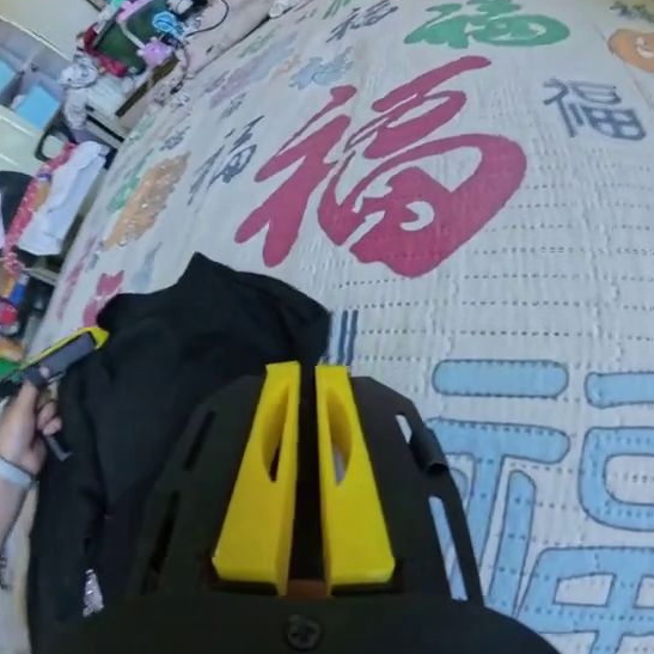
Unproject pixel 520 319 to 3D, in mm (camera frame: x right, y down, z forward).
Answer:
(86, -5, 136)

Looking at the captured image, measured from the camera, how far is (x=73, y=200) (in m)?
0.985

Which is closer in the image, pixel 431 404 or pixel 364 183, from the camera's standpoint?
pixel 431 404

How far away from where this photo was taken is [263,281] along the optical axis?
0.702ft

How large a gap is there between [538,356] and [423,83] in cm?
23.5

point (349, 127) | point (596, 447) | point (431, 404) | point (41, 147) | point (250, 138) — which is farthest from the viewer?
point (41, 147)

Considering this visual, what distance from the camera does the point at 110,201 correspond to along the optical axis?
63.8cm

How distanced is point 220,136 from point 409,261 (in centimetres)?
35.7

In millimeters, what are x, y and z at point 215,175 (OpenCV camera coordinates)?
(-120, -172, 344)

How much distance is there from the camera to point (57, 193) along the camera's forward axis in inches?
38.06

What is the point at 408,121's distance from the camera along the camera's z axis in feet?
0.724

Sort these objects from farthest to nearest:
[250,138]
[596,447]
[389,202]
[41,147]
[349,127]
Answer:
[41,147]
[250,138]
[349,127]
[389,202]
[596,447]

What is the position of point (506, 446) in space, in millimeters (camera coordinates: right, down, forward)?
(74, 46, 119)

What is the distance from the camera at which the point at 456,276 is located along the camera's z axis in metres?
0.159

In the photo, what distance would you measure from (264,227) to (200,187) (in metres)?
0.164

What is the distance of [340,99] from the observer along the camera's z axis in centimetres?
27.9

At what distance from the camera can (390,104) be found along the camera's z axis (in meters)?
0.239

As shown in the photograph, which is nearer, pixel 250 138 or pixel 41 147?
pixel 250 138

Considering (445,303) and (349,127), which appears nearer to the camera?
(445,303)

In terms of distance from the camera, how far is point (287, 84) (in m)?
0.360

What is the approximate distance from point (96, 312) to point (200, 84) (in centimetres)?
60.9

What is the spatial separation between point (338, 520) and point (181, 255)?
31.2 cm

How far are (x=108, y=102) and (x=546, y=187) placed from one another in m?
2.022
